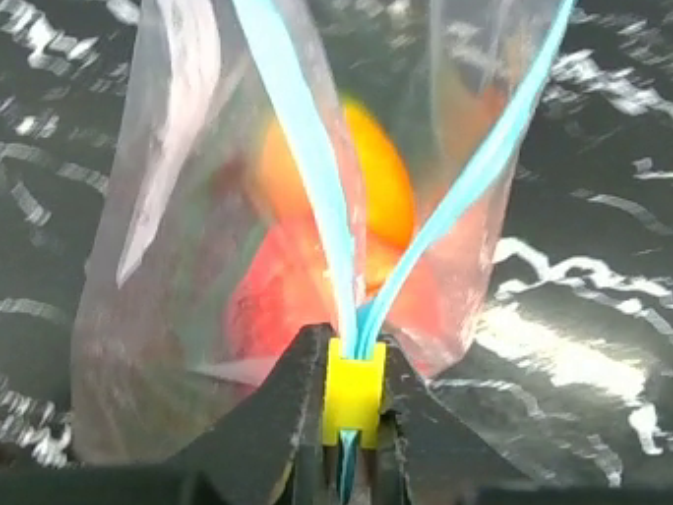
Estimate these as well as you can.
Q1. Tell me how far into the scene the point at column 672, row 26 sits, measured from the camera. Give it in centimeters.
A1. Its depth is about 45.6 centimeters.

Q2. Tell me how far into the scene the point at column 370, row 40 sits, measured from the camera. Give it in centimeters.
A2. Its depth is about 45.2 centimeters.

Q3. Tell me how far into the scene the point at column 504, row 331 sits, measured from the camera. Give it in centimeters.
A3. Its depth is about 36.0 centimeters.

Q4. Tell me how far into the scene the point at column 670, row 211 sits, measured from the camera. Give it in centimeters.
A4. Its depth is about 39.5 centimeters.

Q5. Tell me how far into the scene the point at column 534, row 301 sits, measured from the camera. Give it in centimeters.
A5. Its depth is about 36.8 centimeters.

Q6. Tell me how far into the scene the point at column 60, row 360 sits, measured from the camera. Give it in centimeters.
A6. Its depth is about 34.8 centimeters.

